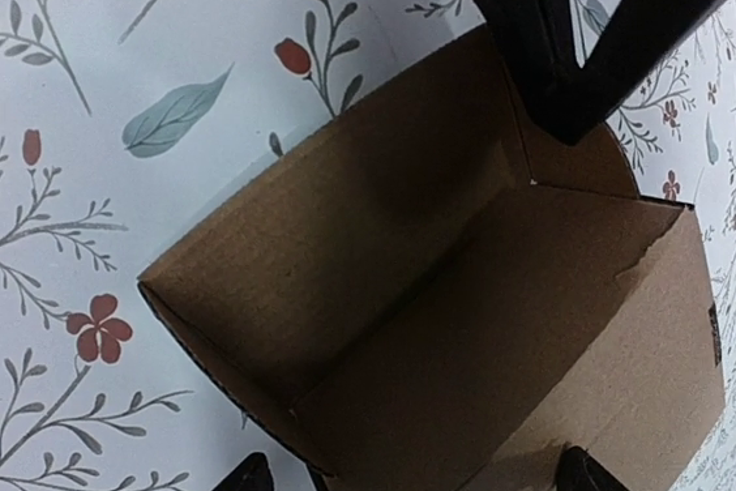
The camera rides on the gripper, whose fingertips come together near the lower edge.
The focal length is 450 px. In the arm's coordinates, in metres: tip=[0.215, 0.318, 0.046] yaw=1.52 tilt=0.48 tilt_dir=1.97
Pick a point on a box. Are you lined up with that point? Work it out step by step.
Box: pixel (446, 295)
Where the gripper would land: (414, 476)
Error right in the picture ≈ 0.024 m
Error up in the picture ≈ 0.032 m
Picture right, in the arm's axes = (cos(yaw), sin(yaw)) = (cos(1.52), sin(1.52)) = (0.051, 0.999)
Picture up, in the arm's axes = (-sin(yaw), cos(yaw)) = (-0.999, 0.051)
Move = error right × picture right + error up × picture up = 0.024 × (0.051, 0.999) + 0.032 × (-0.999, 0.051) = (-0.031, 0.026) m
Goal = tip + move = (0.215, 0.318) + (-0.031, 0.026) = (0.184, 0.344) m
Length of the move = √((-0.031)² + 0.026²) = 0.040 m
Lined up (within 0.02 m)? 0.040 ≥ 0.02, so no
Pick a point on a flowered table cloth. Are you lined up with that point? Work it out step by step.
Flowered table cloth: pixel (162, 65)
Where the gripper would land: (414, 476)
Error right in the picture ≈ -0.045 m
Error up in the picture ≈ 0.096 m
Picture right, in the arm's axes = (cos(yaw), sin(yaw)) = (cos(1.52), sin(1.52)) = (0.051, 0.999)
Picture up, in the arm's axes = (-sin(yaw), cos(yaw)) = (-0.999, 0.051)
Move = error right × picture right + error up × picture up = -0.045 × (0.051, 0.999) + 0.096 × (-0.999, 0.051) = (-0.098, -0.040) m
Goal = tip + move = (0.215, 0.318) + (-0.098, -0.040) = (0.117, 0.278) m
Length of the move = √((-0.098)² + (-0.040)²) = 0.106 m
Lined up (within 0.02 m)? 0.106 ≥ 0.02, so no
